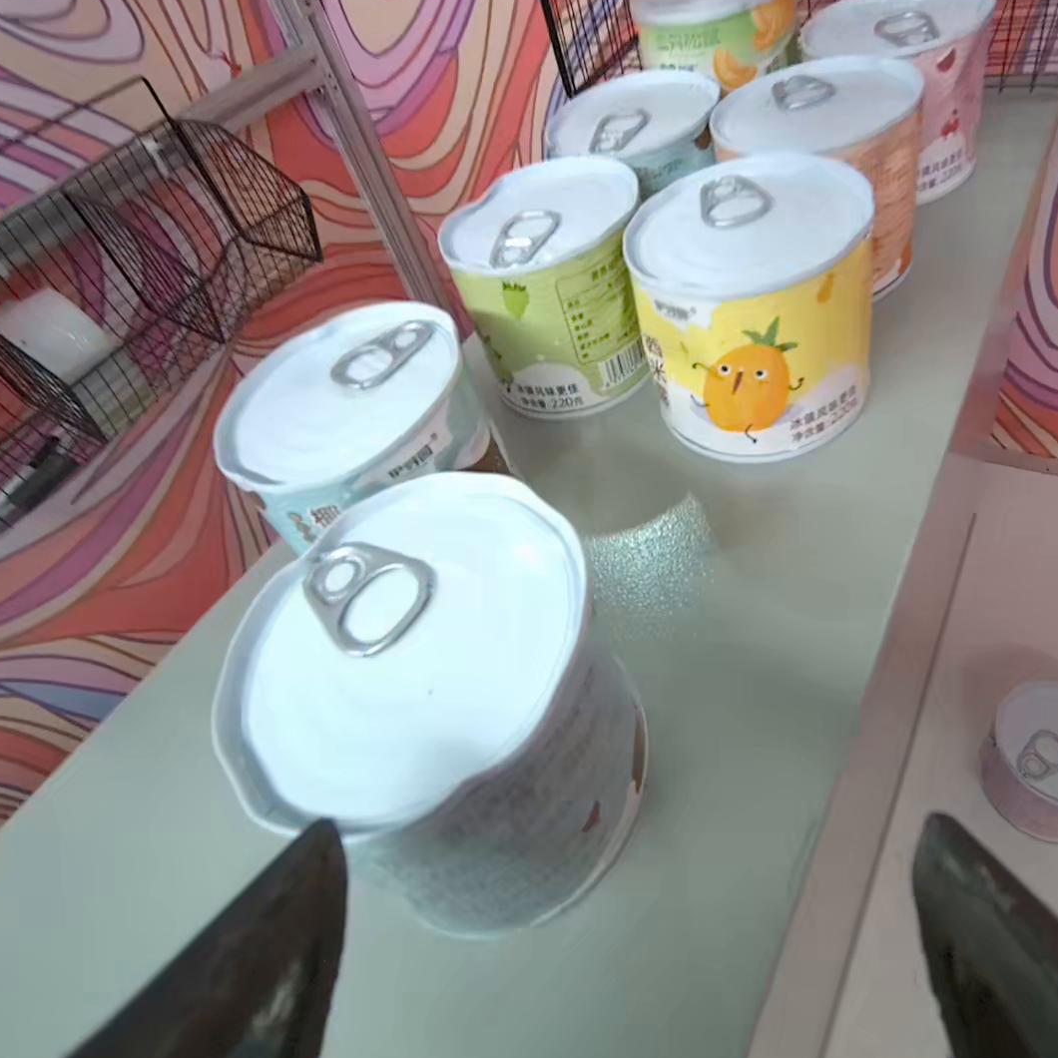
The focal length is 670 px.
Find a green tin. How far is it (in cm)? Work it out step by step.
Location: (545, 320)
Edge pixels: (535, 164), (550, 419)
Size in pixels = sqrt((550 - 535)^2 + (419 - 164)^2) = 255 px
Real size: about 9.5 cm
Depth = focal length * real size / size in pixels = 670 * 9.5 / 255 = 25.0 cm
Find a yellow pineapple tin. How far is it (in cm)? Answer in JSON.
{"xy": [755, 340], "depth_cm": 19.1}
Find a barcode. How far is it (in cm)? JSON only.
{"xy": [620, 370], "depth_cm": 25.3}
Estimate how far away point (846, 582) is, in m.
0.19
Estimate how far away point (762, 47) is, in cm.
29.4
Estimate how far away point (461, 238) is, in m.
0.25
